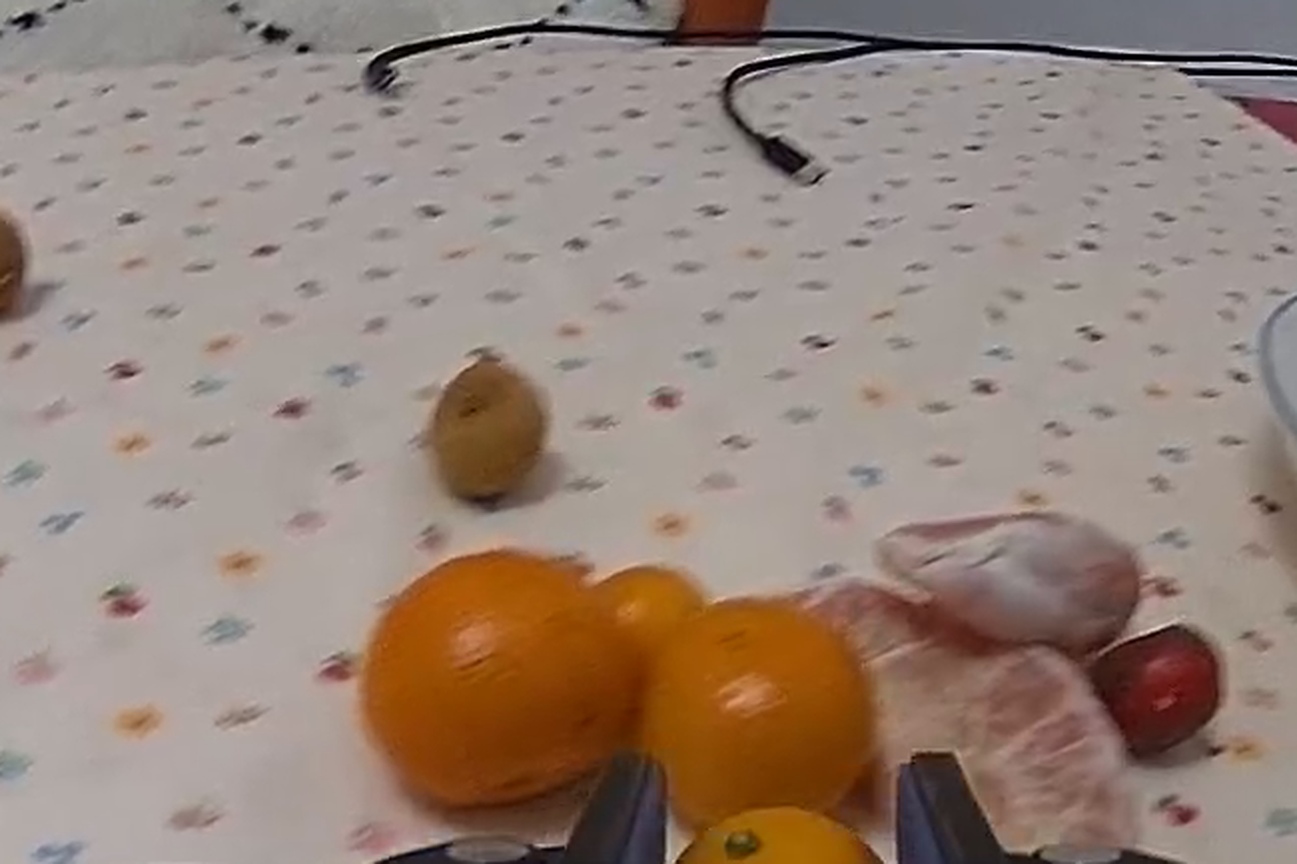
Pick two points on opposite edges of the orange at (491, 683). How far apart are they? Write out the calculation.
Actual span ≈ 4.1 cm
Endpoints: (386, 758), (600, 607)
Span in pixels = √((600 − 386)² + (758 − 607)²) = 262 px
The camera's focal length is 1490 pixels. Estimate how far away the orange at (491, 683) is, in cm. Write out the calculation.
Distance from the camera = focal length × actual span / span in pixels = 1490 × 4.1 / 262 = 23.3 cm
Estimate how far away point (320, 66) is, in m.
0.528
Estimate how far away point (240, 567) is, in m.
0.275
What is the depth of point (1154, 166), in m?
0.590
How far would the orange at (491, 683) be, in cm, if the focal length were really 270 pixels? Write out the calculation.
Distance from the camera = focal length × actual span / span in pixels = 270 × 4.1 / 262 = 4.2 cm
